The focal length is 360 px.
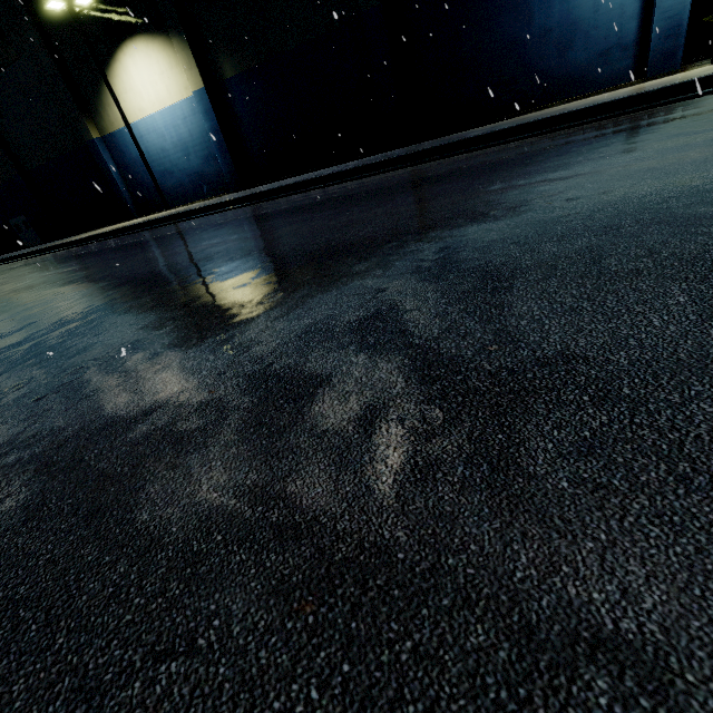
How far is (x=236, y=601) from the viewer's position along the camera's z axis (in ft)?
2.44

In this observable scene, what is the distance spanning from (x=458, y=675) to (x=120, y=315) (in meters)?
3.45

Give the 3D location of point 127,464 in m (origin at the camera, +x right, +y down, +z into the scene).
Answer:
(-0.80, 0.37, 1.24)

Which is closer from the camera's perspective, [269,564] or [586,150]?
[269,564]

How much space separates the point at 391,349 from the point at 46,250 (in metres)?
22.7

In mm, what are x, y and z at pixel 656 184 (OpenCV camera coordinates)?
(2120, -1216, 2518)

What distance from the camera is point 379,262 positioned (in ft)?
8.38

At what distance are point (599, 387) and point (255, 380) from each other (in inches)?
48.5

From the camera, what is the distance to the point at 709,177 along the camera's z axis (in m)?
2.36

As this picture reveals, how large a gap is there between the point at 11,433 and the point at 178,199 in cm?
2681

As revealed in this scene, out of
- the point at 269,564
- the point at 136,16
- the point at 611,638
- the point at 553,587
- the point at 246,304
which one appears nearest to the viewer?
the point at 611,638

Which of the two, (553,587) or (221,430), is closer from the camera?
(553,587)

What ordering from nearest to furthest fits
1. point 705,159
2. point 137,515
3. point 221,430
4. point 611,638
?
point 611,638
point 137,515
point 221,430
point 705,159

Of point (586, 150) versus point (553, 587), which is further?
point (586, 150)

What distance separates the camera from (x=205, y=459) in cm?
116

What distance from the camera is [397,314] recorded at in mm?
1737

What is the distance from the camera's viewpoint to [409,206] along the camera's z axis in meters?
4.16

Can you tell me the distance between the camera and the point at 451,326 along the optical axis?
1.50 metres

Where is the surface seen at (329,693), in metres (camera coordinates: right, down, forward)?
(-0.04, 0.55, 0.58)

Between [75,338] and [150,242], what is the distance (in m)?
6.87

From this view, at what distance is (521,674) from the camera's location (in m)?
0.54

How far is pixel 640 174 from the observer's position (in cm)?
286

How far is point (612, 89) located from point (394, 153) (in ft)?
30.2
